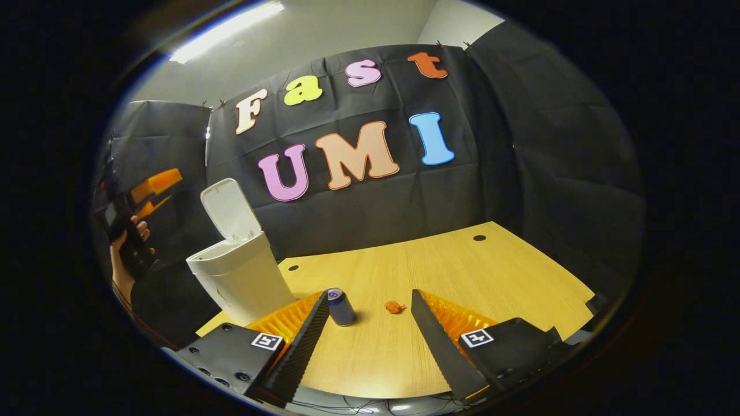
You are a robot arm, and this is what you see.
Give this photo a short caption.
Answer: Gripper over a wooden table
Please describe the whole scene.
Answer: A fisheye view shows two gripper fingers reaching over a light wooden table with a dark blue can, a small orange-brown object and a white bin with its lid up. Behind the table, colourful letters spelling "Fast UMI" are fixed to a black cloth backdrop. At the left, a hand holds a black and orange device.
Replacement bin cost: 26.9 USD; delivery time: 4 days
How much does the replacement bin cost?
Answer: The replacement bin costs 26.9 USD.
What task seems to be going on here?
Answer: It looks like the gripper is being used to clear small items off the table, probably into the open bin.
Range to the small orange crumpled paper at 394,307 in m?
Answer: The camera is 0.421 metres from the small orange crumpled paper at 394,307.
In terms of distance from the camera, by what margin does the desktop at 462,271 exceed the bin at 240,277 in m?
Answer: Just about 0.152 metres.
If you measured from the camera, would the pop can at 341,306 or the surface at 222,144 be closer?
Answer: The pop can at 341,306 is nearer.
